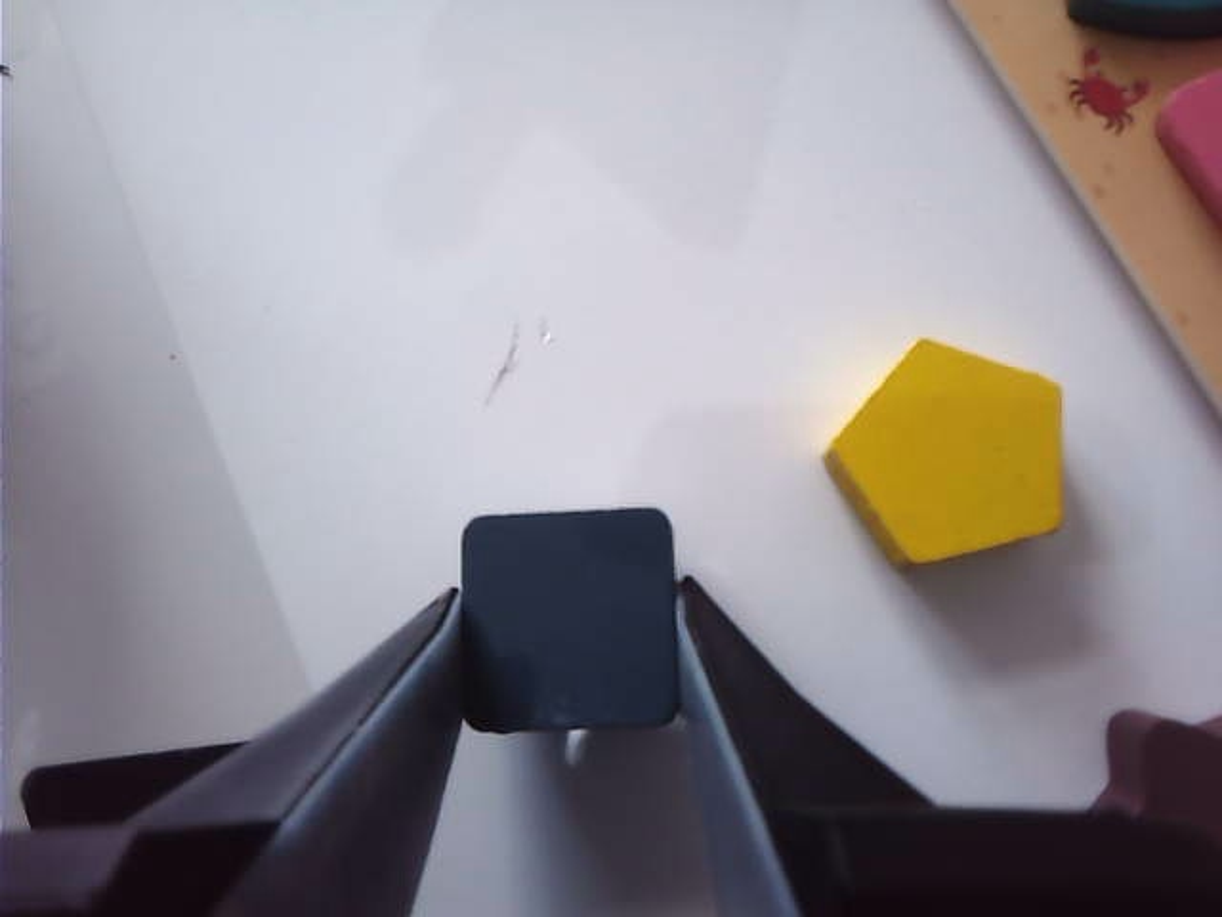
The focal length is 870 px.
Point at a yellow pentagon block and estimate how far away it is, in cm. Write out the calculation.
Pixel: (948, 459)
Edge pixels: (827, 451), (1060, 451)
Size in the image = 1060 - 827 = 233 px
Physical size: about 3.5 cm
Depth = focal length * physical size / size in the image = 870 * 3.5 / 233 = 13.1 cm
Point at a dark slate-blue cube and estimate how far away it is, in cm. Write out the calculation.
Pixel: (566, 591)
Edge pixels: (566, 512), (571, 726)
Size in the image = sqrt((571 - 566)^2 + (726 - 512)^2) = 214 px
Physical size: about 2.9 cm
Depth = focal length * physical size / size in the image = 870 * 2.9 / 214 = 11.8 cm
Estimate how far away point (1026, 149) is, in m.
0.165
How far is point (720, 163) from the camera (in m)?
0.170
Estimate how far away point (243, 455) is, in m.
0.170
